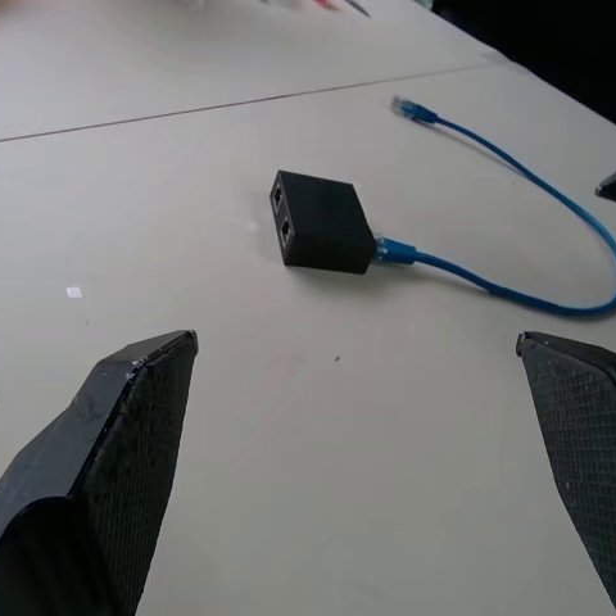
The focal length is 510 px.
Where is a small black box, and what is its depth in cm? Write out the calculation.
Location: (325, 234)
Edge pixels: (273, 216), (369, 228)
Apparent size = √((369 - 273)² + (228 - 216)²) = 97 px
Physical size ≈ 5.0 cm
Distance = focal length × physical size / apparent size = 510 × 5.0 / 97 = 26.3 cm
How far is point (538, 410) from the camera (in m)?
0.096
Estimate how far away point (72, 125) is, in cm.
26.9
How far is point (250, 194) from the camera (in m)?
0.281
